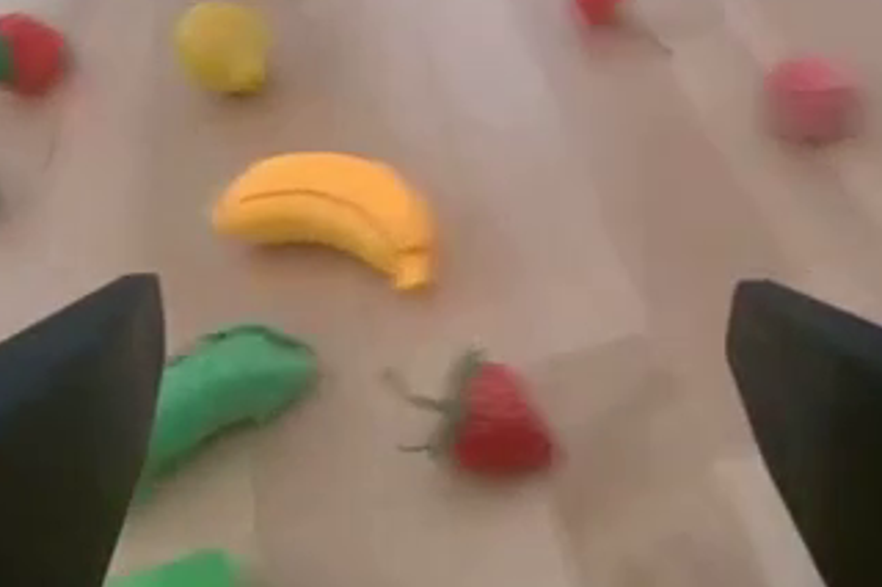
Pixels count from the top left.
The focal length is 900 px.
Counting pixel rows from the top of the image, which of the red strawberry located at (491, 434) or the banana has the lower row index? the banana
Is it wrong to say the red strawberry located at (491, 434) isn't to the right of the banana? yes
If a person has spotted the banana, is looking rightward in the picture the right advice for finding the red strawberry located at (491, 434)? yes
Suppose the photo is turned upside down. Does the banana end up nearer the bottom than the red strawberry located at (491, 434)? yes
